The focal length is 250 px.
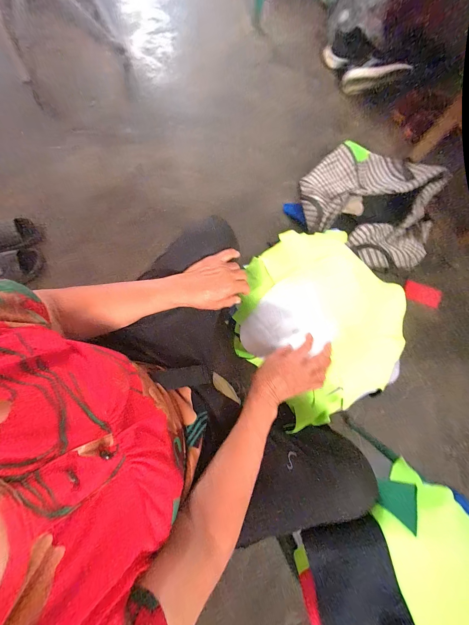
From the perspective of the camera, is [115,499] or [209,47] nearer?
[115,499]

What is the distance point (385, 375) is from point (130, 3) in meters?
1.642

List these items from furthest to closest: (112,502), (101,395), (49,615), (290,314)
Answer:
(290,314), (101,395), (112,502), (49,615)

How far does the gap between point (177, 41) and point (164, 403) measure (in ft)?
4.641

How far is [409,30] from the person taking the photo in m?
0.946

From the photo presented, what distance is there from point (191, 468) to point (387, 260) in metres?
0.869

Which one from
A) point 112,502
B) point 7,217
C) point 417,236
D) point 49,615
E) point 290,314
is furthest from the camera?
point 7,217

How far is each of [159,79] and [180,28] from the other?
253 millimetres

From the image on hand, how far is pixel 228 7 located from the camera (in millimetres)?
1035

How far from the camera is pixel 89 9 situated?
1.020 m

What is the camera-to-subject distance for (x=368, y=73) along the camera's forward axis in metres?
0.957

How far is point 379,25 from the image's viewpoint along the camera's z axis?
1009mm

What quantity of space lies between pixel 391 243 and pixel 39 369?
0.986m

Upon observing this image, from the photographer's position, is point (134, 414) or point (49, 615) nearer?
point (49, 615)

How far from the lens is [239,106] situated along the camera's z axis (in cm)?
103.5

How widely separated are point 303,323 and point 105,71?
131.0 centimetres

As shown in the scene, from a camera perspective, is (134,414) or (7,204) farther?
(7,204)

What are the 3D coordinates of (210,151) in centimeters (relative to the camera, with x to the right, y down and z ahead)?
(-9.5, -64.3, 100.4)

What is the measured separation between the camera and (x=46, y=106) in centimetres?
101.7

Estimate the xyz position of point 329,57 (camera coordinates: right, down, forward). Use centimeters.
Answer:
(38.3, -103.3, 102.1)

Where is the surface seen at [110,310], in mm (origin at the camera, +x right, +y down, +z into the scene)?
(-187, -3, 381)

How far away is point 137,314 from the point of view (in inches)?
15.87

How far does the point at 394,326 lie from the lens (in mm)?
544
